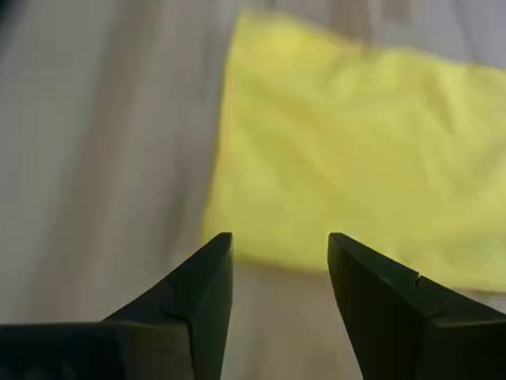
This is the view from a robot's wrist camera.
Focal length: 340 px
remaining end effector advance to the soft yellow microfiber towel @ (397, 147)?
145 millimeters
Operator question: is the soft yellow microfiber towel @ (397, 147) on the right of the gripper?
yes
